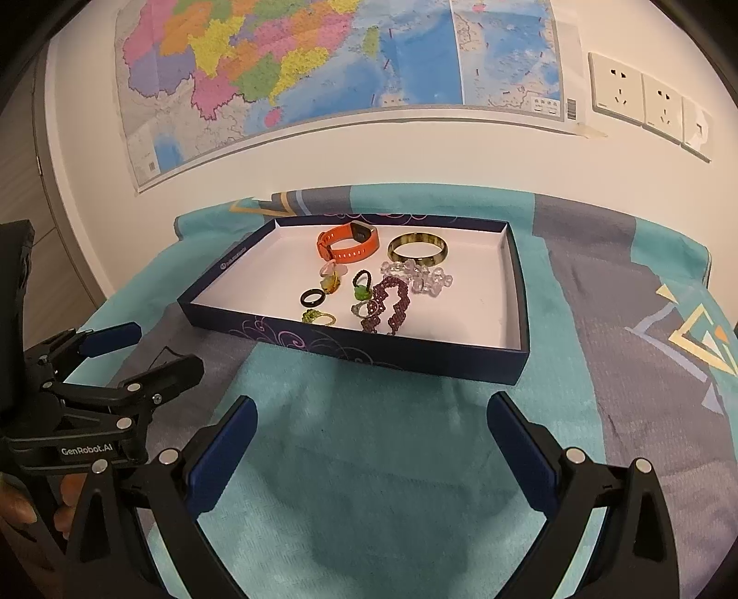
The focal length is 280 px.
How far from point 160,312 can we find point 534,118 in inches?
20.78

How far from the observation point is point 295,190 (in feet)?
1.340

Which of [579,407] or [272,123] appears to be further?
[272,123]

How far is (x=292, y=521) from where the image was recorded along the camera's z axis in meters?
0.114

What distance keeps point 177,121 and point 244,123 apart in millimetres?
194

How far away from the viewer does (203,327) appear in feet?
0.798

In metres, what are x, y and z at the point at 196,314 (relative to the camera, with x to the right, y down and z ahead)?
(-0.166, -0.004, 0.232)

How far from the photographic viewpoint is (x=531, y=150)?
0.274 m

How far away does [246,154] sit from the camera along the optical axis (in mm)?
392

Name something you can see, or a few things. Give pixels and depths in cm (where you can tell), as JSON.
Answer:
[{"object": "orange watch", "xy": [343, 243]}, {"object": "purple bead bracelet", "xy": [391, 307]}, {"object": "black ring", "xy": [312, 298]}, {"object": "clear bead bracelet", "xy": [423, 275]}, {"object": "brown bangle", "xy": [417, 248]}, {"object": "dark blue tray", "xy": [286, 339], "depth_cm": 20.2}]

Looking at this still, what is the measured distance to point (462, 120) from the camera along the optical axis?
0.919 feet

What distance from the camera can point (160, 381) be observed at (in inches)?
4.34

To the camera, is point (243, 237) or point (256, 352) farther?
point (243, 237)

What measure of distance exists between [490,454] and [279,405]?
132 mm

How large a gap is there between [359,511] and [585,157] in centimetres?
44.1

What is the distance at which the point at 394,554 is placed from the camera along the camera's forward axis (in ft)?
0.320

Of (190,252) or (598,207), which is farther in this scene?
(190,252)

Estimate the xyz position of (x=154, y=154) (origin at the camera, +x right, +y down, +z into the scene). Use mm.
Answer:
(-501, -382, 425)
